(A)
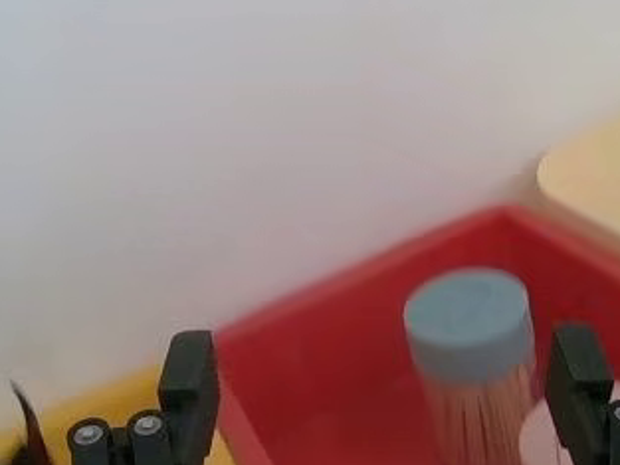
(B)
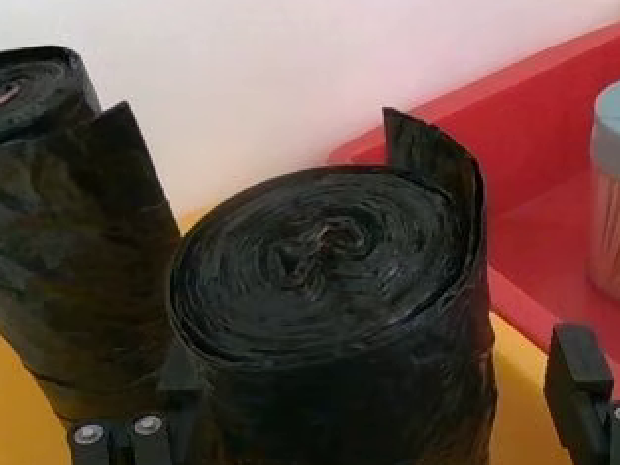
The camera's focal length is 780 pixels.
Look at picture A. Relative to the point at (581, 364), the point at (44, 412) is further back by 186 millimeters.
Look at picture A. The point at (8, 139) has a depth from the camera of 309 millimeters.
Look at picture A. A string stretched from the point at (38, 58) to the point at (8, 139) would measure 33 millimeters.
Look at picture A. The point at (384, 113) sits 380 millimeters from the camera.
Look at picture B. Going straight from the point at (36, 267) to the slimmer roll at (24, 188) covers 21 millimeters.
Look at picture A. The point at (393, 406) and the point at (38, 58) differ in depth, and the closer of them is the point at (38, 58).
